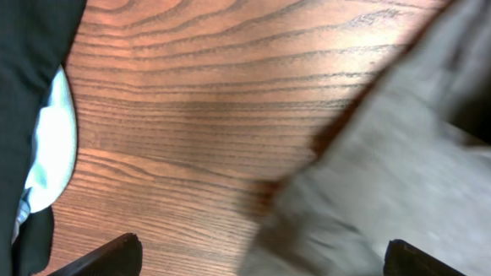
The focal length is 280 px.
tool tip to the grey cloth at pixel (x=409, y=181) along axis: 3.7 inches
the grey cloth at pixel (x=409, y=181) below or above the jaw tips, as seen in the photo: above
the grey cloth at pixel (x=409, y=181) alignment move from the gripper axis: 4.0 inches right and 1.2 inches down
